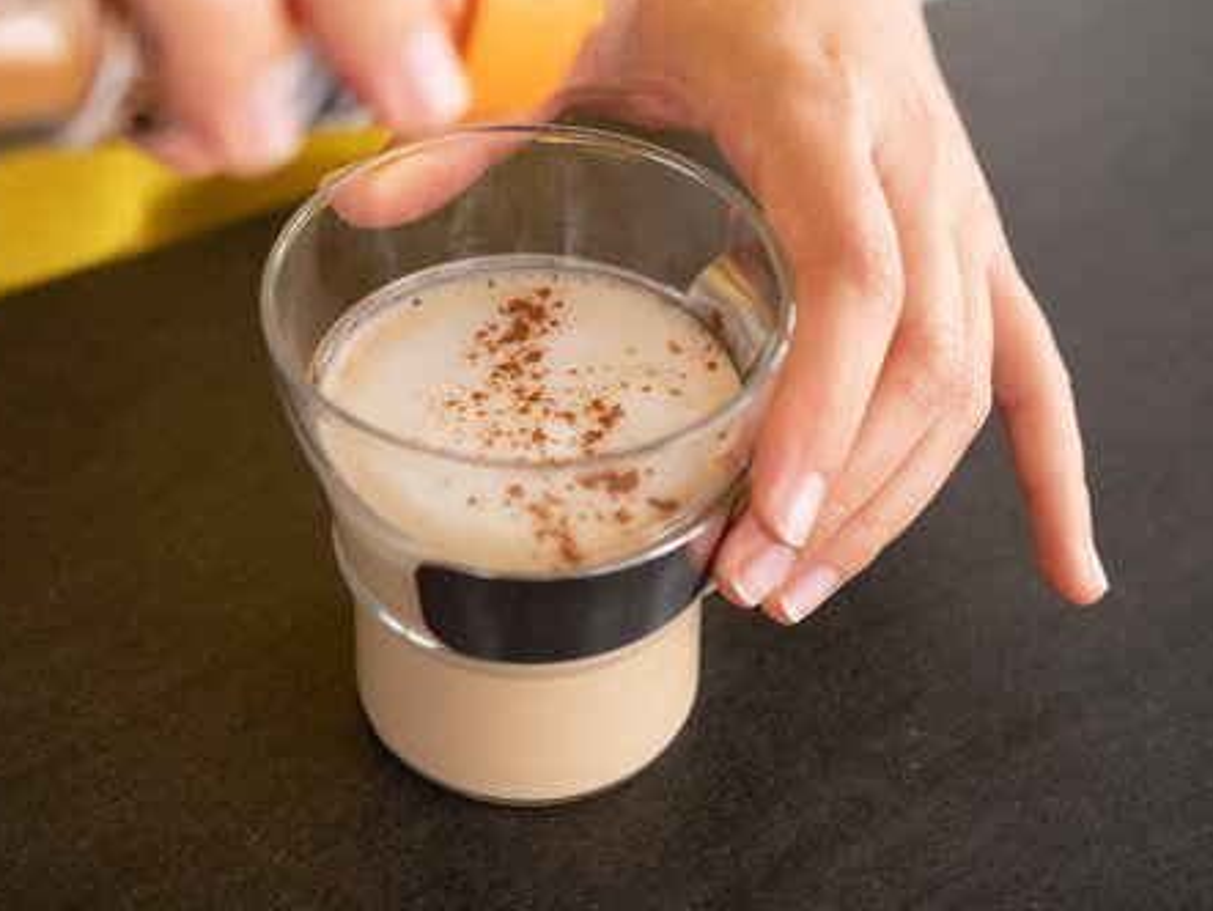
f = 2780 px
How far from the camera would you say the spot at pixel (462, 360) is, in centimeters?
49.5
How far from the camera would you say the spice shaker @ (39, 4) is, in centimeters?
36.4
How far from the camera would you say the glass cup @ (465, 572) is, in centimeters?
44.8
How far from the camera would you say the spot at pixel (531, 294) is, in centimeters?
51.3
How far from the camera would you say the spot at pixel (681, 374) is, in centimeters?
48.9
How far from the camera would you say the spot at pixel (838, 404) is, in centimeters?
47.3
